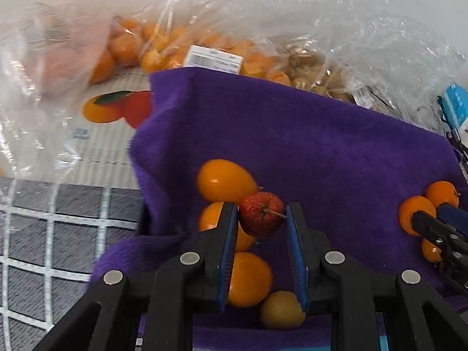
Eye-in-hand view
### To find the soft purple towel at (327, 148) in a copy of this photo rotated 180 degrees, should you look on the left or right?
left

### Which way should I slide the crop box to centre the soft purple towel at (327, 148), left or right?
right

